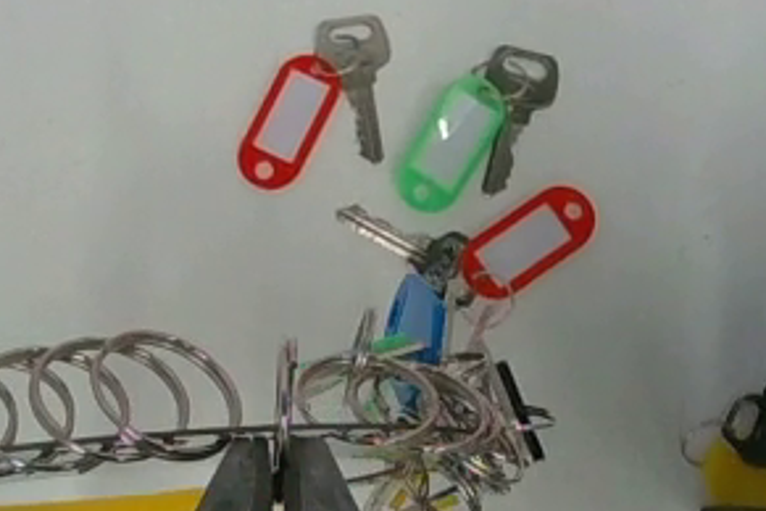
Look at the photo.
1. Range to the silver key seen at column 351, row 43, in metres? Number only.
0.349
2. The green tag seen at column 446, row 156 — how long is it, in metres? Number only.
0.048
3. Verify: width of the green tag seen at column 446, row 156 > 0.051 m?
No.
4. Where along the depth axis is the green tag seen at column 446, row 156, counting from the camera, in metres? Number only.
0.337
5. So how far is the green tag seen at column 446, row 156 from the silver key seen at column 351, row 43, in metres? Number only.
0.052
